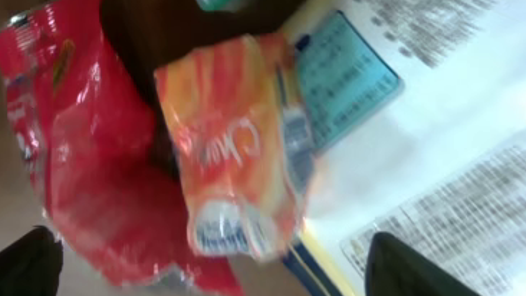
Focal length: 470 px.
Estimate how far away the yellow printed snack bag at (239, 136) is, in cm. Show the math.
Real size ≈ 7.1 cm
Edge pixels: (220, 44), (265, 259)
Size in the image = sqrt((265 - 220)^2 + (259 - 44)^2) = 220 px
Depth = focal length * real size / size in the image = 470 * 7.1 / 220 = 15.2 cm
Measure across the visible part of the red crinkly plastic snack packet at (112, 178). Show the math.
Real size ≈ 13.7 cm
Edge pixels: (40, 7), (155, 281)
Size in the image = sqrt((155 - 40)^2 + (281 - 7)^2) = 297 px
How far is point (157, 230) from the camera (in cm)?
19.6
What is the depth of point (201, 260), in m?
0.19
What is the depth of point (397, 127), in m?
0.15
